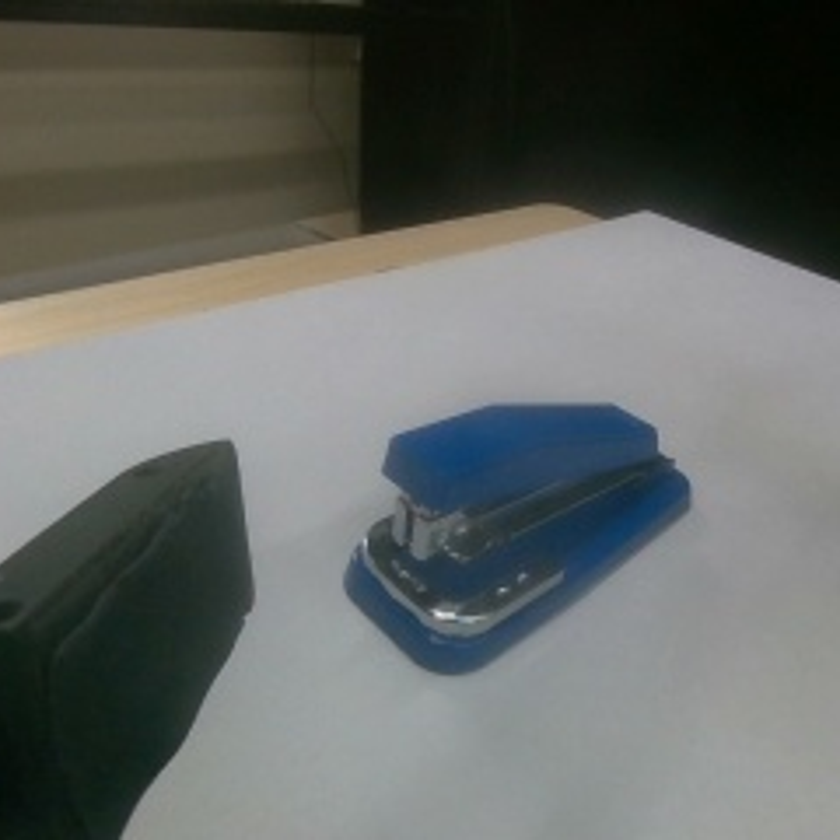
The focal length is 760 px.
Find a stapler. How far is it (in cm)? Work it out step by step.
Position in the image: (544, 488)
Opposite edges: (361, 610), (624, 413)
Size in the image = √((624 − 361)² + (610 − 413)²) = 329 px
Real size ≈ 11.2 cm
Distance = focal length × real size / size in the image = 760 × 11.2 / 329 = 25.9 cm
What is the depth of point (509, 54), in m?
1.12
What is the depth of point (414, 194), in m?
1.47
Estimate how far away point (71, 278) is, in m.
1.38
